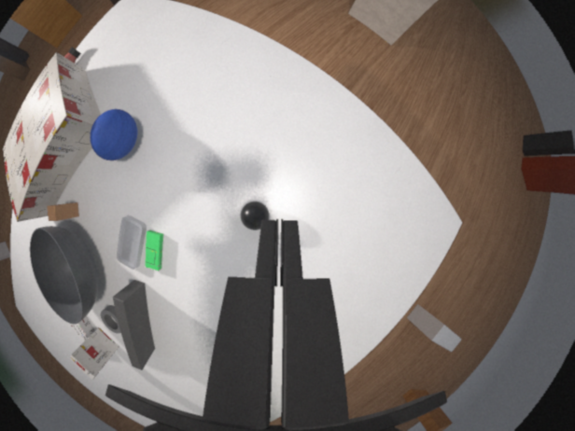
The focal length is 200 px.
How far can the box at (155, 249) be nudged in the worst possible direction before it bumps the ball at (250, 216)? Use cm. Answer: 10.9
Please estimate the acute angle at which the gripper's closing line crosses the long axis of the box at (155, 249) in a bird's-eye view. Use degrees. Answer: 79
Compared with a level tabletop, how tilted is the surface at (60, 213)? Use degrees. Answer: 88
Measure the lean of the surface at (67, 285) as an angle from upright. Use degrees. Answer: 35
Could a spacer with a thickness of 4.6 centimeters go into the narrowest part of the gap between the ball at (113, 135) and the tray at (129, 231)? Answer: Yes
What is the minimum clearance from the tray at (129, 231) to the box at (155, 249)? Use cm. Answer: 0.6
